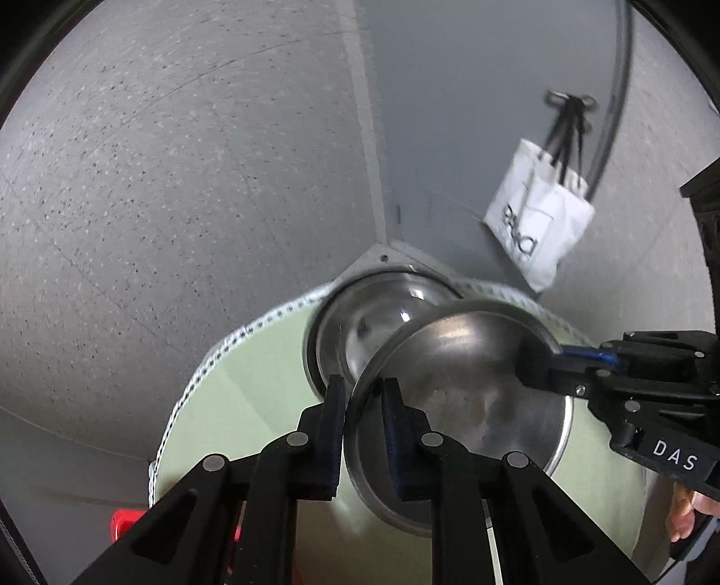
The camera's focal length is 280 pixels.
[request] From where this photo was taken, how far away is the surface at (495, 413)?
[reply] 13.4 centimetres.
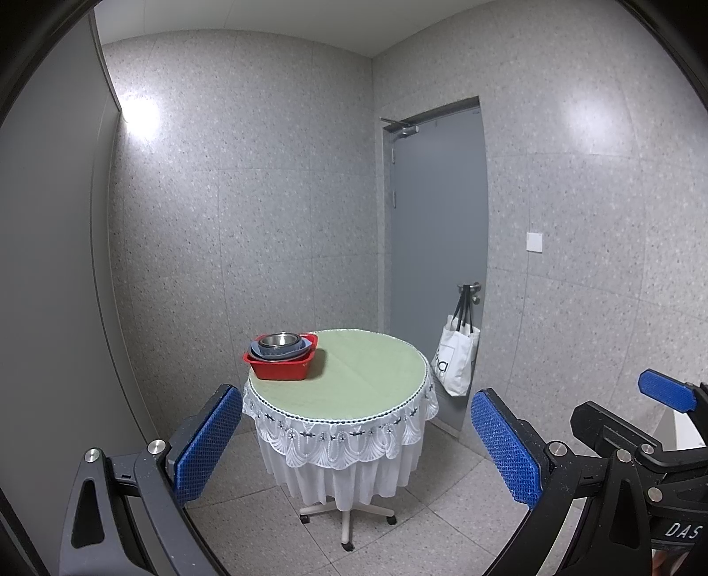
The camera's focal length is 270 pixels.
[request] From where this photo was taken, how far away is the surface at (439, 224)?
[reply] 155.0 centimetres.
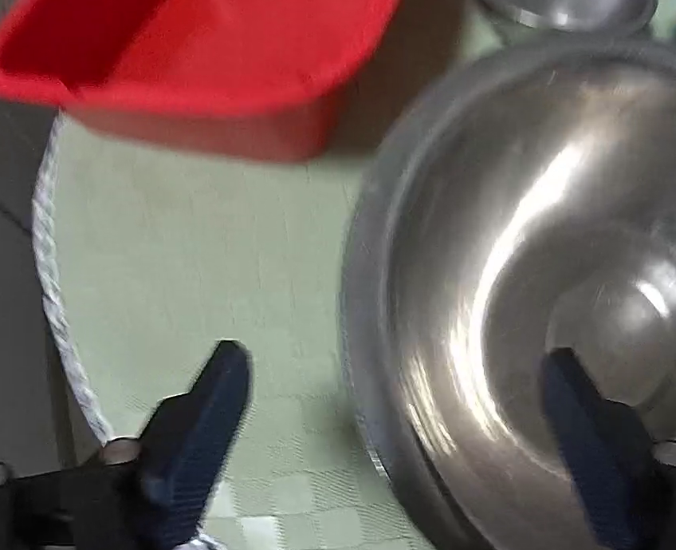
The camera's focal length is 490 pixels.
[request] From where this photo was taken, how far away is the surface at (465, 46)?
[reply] 28.6 centimetres.
